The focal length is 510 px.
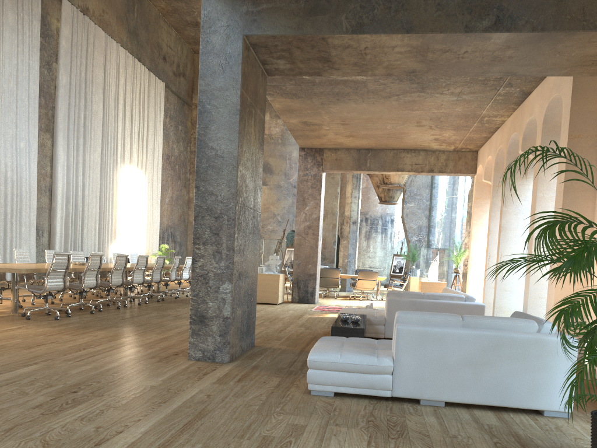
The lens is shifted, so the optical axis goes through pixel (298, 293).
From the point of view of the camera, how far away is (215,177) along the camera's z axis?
5157 mm

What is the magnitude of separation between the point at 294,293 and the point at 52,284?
630 cm

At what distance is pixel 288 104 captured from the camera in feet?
30.1

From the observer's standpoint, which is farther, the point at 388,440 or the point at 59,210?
the point at 59,210

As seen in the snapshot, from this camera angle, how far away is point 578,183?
628 centimetres

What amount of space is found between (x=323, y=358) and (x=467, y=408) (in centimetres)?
119

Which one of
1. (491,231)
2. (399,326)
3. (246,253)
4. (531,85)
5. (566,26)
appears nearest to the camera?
(399,326)

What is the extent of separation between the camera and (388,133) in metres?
10.9

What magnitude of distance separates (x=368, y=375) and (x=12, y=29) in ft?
47.9

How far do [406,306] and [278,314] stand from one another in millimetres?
3476

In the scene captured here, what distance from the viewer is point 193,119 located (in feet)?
88.8

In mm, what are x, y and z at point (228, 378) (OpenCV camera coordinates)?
(-630, 762, 4598)

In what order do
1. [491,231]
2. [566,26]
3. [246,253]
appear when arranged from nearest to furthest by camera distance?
[566,26]
[246,253]
[491,231]

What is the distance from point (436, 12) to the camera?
4.76 meters

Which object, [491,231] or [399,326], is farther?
[491,231]

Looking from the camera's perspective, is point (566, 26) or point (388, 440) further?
point (566, 26)

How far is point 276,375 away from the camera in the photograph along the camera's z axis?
4.81 m

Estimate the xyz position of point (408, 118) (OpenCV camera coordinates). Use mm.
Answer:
(2076, -3290, 9627)

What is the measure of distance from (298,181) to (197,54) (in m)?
18.0

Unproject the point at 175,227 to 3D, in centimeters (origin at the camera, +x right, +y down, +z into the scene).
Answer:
(-618, -331, 2568)

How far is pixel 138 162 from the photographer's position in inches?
827

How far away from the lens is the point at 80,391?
154 inches

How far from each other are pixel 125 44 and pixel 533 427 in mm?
20964
